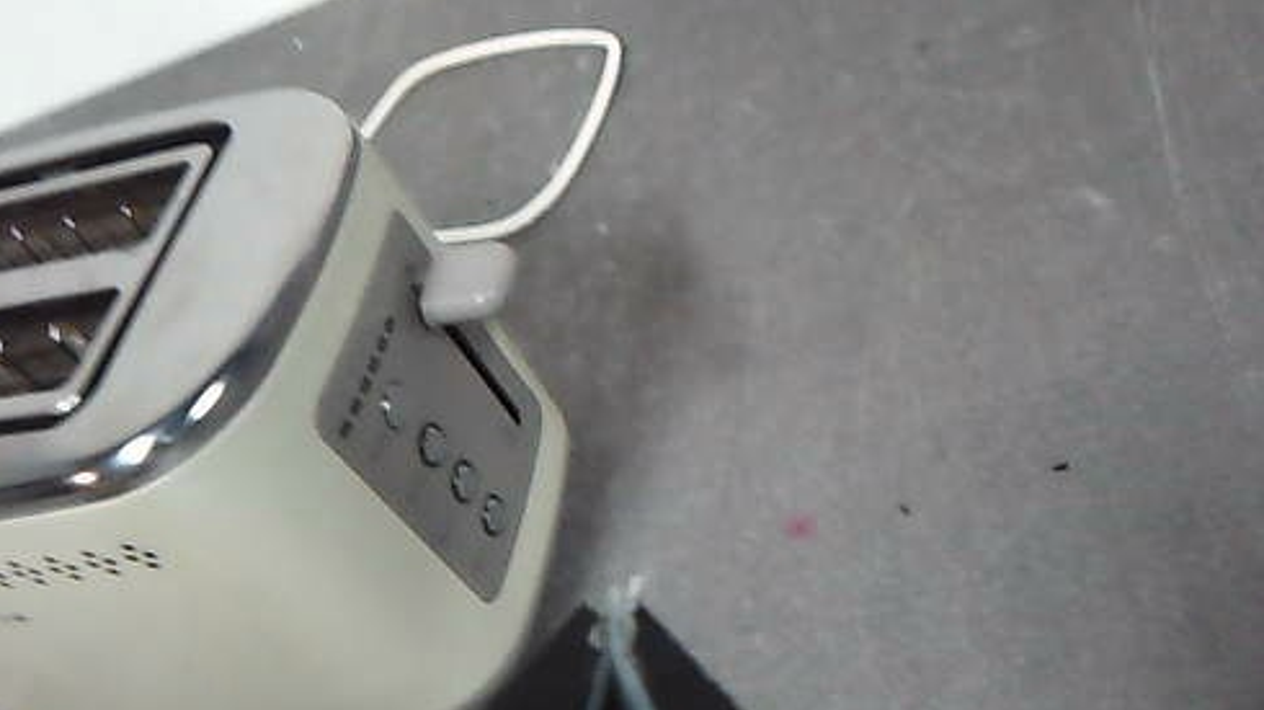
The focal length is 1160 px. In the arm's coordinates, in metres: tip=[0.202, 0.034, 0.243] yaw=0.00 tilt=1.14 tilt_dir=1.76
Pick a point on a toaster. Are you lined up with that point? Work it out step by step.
Toaster: pixel (150, 468)
Spot straight below the gripper: below the picture
Gap right in the picture ≈ -0.149 m
Gap up in the picture ≈ 0.108 m
Picture right, in the arm's axes = (cos(yaw), sin(yaw)) = (cos(0.00), sin(0.00)) = (1.000, 0.000)
Picture up, in the arm's axes = (-sin(yaw), cos(yaw)) = (0.000, 1.000)
Move = gap right · picture right + gap up · picture up = -0.149 · (1.000, 0.000) + 0.108 · (0.000, 1.000) = (-0.149, 0.108) m
New position = tip + move = (0.202, 0.034) + (-0.149, 0.108) = (0.053, 0.142) m
Length of the move = √((-0.149)² + 0.108²) = 0.184 m
Lined up (within 0.02 m)? 0.184 ≥ 0.02, so no
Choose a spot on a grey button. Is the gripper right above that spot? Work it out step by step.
Grey button: pixel (465, 481)
Spot straight below the gripper: below the picture
Gap right in the picture ≈ -0.114 m
Gap up in the picture ≈ 0.158 m
Picture right, in the arm's axes = (cos(yaw), sin(yaw)) = (cos(0.00), sin(0.00)) = (1.000, 0.000)
Picture up, in the arm's axes = (-sin(yaw), cos(yaw)) = (0.000, 1.000)
Move = gap right · picture right + gap up · picture up = -0.114 · (1.000, 0.000) + 0.158 · (0.000, 1.000) = (-0.114, 0.158) m
New position = tip + move = (0.202, 0.034) + (-0.114, 0.158) = (0.088, 0.192) m
Length of the move = √((-0.114)² + 0.158²) = 0.195 m
Lined up (within 0.02 m)? 0.195 ≥ 0.02, so no
